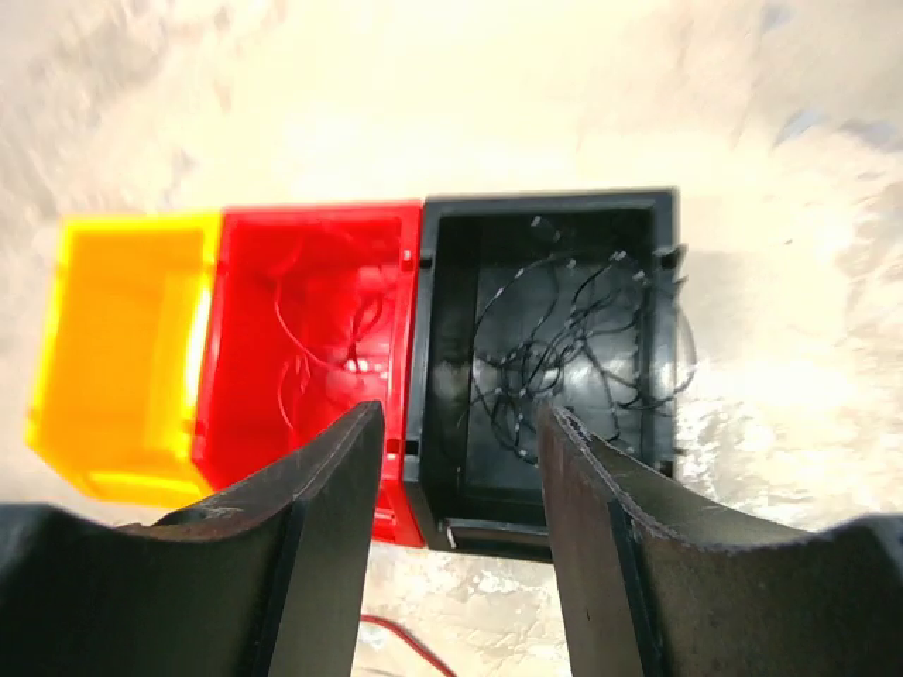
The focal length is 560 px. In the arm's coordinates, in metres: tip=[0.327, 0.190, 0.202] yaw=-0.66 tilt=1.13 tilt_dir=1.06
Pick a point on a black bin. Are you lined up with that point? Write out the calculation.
Black bin: pixel (546, 292)
Spot straight below the gripper: (556, 448)
Error right in the image ≈ -0.001 m
Error up in the image ≈ 0.090 m
Image right, in the arm's axes = (cos(yaw), sin(yaw)) = (cos(-0.66), sin(-0.66)) = (0.790, -0.613)
Image up, in the arm's axes = (-sin(yaw), cos(yaw)) = (0.613, 0.790)
Move = error right * image right + error up * image up = -0.001 * (0.790, -0.613) + 0.090 * (0.613, 0.790) = (0.054, 0.072) m
New position = tip + move = (0.327, 0.190) + (0.054, 0.072) = (0.381, 0.262) m
Length of the move = sqrt(0.054^2 + 0.072^2) = 0.090 m
Lined up (within 0.02 m)? 0.090 >= 0.02, so no
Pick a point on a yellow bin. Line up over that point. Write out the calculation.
Yellow bin: pixel (110, 416)
Spot straight below the gripper: (556, 448)
Error right in the image ≈ -0.292 m
Error up in the image ≈ 0.023 m
Image right, in the arm's axes = (cos(yaw), sin(yaw)) = (cos(-0.66), sin(-0.66)) = (0.790, -0.613)
Image up, in the arm's axes = (-sin(yaw), cos(yaw)) = (0.613, 0.790)
Move = error right * image right + error up * image up = -0.292 * (0.790, -0.613) + 0.023 * (0.613, 0.790) = (-0.217, 0.197) m
New position = tip + move = (0.327, 0.190) + (-0.217, 0.197) = (0.110, 0.387) m
Length of the move = sqrt((-0.217)^2 + 0.197^2) = 0.293 m
Lined up before moving (within 0.02 m)? 0.293 >= 0.02, so no
